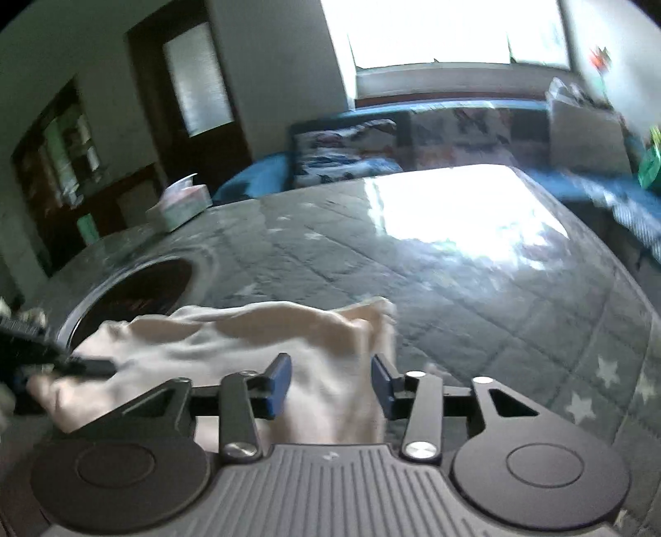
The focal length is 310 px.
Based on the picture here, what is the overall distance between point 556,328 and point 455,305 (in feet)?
0.278

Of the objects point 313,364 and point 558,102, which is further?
point 558,102

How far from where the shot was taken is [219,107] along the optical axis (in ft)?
7.319

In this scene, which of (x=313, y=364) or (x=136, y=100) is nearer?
(x=313, y=364)

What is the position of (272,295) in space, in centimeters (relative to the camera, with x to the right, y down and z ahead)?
(-5.5, 1.0, 29.5)

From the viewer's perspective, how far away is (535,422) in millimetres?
55

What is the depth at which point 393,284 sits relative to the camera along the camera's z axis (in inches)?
10.51

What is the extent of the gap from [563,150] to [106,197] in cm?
353.6

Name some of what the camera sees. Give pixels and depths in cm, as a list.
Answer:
- tissue box (180, 205): 56.6 cm
- table (455, 310): 22.3 cm
- cooktop (141, 289): 39.2 cm

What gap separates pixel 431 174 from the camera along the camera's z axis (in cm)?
49.8

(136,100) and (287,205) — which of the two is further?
(136,100)

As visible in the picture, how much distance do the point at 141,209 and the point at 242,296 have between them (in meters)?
2.878

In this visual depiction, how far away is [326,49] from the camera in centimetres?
153.7

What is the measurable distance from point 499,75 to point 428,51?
631 millimetres

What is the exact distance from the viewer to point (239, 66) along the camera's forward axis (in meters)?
1.670

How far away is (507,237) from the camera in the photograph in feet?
0.947

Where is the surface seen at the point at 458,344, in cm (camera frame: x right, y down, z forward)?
(8.9, 4.1, 19.6)

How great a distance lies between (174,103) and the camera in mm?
2114
